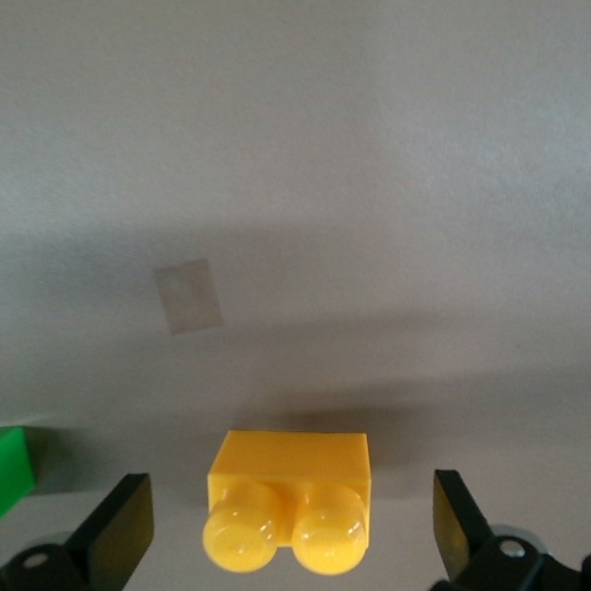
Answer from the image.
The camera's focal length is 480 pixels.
Is the breadth of the yellow block smaller than 3.2 inches? Answer yes or no. yes
